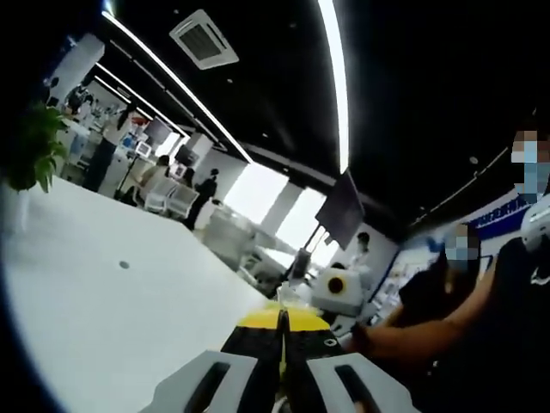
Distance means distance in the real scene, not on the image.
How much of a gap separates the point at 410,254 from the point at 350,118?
2855 millimetres

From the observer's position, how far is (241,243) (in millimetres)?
1738

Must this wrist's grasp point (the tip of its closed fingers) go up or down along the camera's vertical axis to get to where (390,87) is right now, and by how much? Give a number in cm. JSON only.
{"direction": "up", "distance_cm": 151.8}

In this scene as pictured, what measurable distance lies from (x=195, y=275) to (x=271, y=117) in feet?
11.305

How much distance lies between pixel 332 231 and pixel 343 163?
191.0cm

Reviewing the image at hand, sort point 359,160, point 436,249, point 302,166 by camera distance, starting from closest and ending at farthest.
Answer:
point 436,249, point 359,160, point 302,166

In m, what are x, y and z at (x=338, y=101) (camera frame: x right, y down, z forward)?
(0.558, -1.277, 1.518)

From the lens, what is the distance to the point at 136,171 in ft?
10.639

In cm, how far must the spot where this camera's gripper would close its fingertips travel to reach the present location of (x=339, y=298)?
13.4

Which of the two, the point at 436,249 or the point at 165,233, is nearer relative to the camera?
the point at 165,233

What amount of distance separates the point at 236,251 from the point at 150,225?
97.3cm

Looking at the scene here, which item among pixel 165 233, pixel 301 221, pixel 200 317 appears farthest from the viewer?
pixel 301 221

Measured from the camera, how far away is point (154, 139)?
7.852ft

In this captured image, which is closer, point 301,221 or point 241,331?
point 241,331

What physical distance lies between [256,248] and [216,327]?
6.723 ft

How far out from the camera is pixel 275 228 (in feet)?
16.945

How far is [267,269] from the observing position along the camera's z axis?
2360 mm

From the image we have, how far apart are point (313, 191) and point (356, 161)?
2.252 metres

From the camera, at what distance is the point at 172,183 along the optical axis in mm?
2290

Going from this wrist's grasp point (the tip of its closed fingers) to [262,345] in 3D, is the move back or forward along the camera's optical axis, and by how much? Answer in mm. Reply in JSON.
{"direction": "back", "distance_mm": 57}

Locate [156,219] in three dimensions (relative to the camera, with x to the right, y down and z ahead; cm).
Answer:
(-79.4, -2.8, 93.4)

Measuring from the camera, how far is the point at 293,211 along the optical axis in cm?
518.6

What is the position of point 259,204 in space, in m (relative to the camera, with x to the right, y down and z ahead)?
(-0.732, -0.593, 5.419)

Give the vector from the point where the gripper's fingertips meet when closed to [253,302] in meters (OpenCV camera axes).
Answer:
(-0.146, 0.321, 0.681)

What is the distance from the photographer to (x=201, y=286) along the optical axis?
2.146 ft

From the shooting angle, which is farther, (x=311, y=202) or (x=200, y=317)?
(x=311, y=202)

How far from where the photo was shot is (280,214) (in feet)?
17.174
